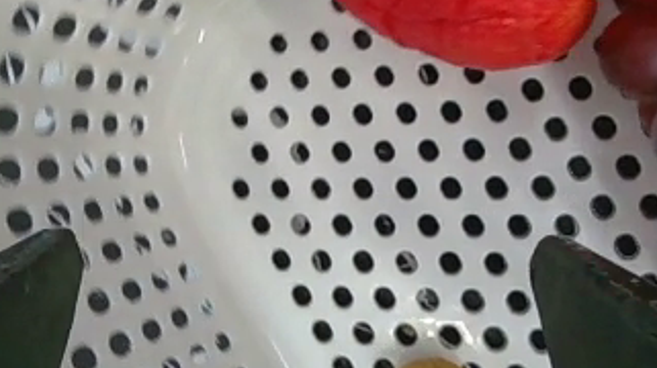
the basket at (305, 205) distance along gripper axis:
0.056 meters
